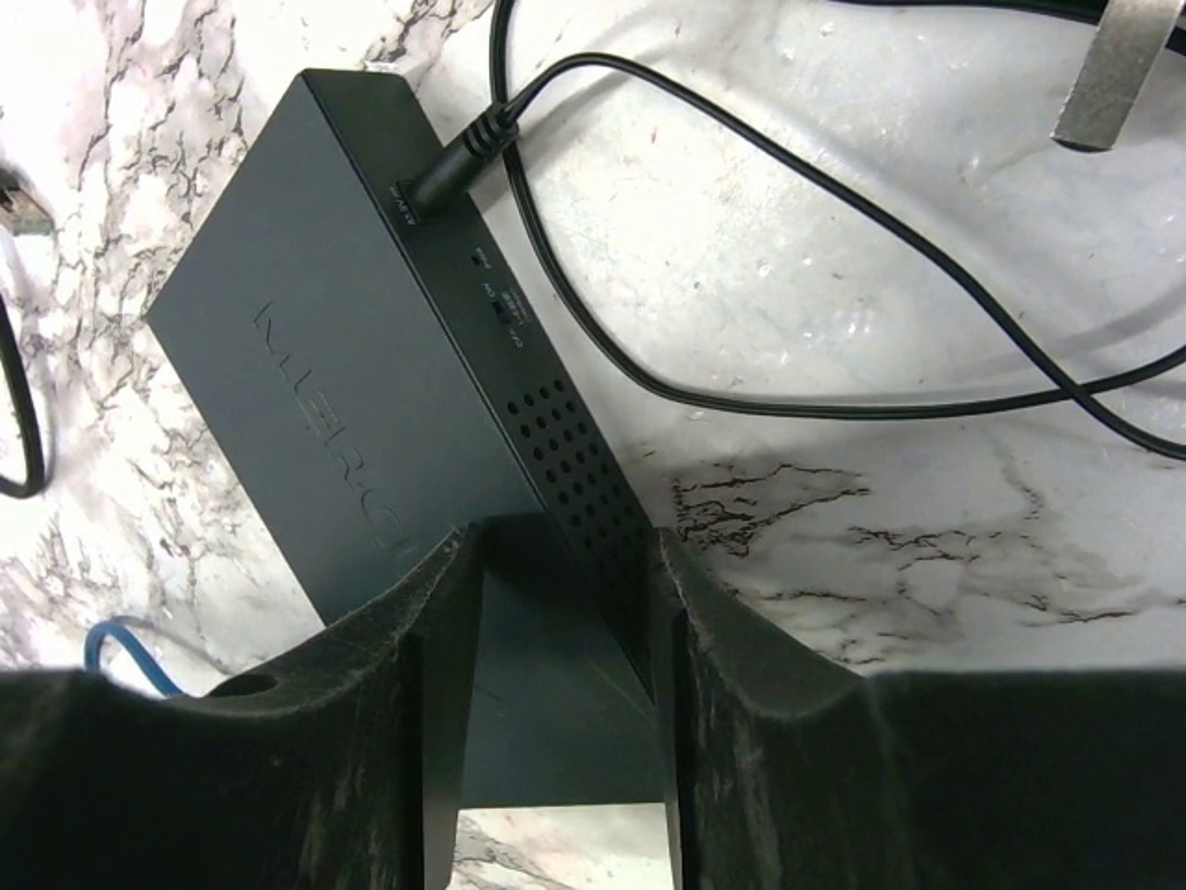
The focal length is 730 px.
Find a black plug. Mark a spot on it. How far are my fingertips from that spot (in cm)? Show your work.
Where the fingertips would meet: at (570, 545), depth ≈ 14.9 cm
Black plug: at (479, 143), depth ≈ 13.1 cm
Ahead = object depth - fingertip depth = 13.1 - 14.9 = -1.8 cm
Right of the fingertips ≈ -1.6 cm
Down from the fingertips ≈ -7.5 cm
Straight-line distance = √(ahead² + right² + down²) = √((-1.8)² + (-1.6)² + (-7.5)²) = 7.9 cm
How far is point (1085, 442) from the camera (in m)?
0.106
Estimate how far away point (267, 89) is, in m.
0.174
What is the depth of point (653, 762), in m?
0.148
